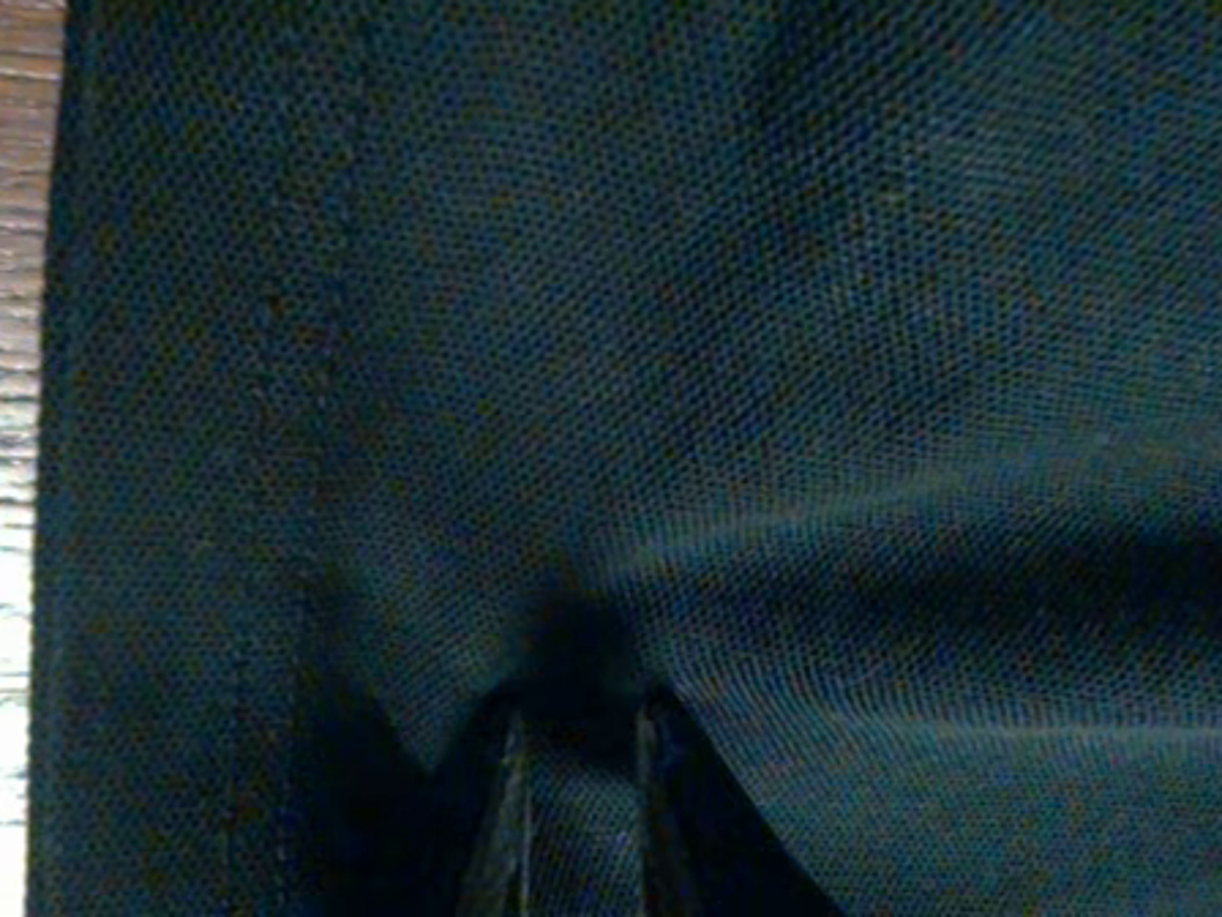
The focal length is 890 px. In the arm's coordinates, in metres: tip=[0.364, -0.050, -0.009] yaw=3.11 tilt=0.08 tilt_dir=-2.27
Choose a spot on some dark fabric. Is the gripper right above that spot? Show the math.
Dark fabric: pixel (770, 326)
Where the gripper would land: (581, 731)
Gap right in the image ~ 0.017 m
Gap up in the image ~ 0.047 m
Image right, in the arm's axes = (cos(yaw), sin(yaw)) = (cos(3.11), sin(3.11)) = (-1.000, 0.032)
Image up, in the arm's axes = (-sin(yaw), cos(yaw)) = (-0.032, -1.000)
Move = gap right * image right + gap up * image up = 0.017 * (-1.000, 0.032) + 0.047 * (-0.032, -1.000) = (-0.019, -0.046) m
New position = tip + move = (0.364, -0.050) + (-0.019, -0.046) = (0.345, -0.096) m
Length of the move = sqrt((-0.019)**2 + (-0.046)**2) = 0.050 m
Lined up (within 0.02 m)? 0.050 >= 0.02, so no
